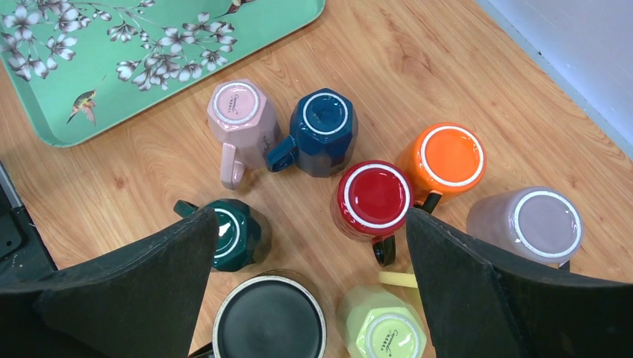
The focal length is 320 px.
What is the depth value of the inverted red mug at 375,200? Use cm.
About 33.8 cm from the camera.

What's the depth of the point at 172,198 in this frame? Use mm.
Depth: 421 mm.

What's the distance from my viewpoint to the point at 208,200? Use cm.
42.2 cm or so.

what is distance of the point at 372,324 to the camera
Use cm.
I'd say 28.5 cm.

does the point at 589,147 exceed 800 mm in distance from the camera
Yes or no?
No

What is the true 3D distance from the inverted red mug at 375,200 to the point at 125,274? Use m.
My estimate is 0.287 m.

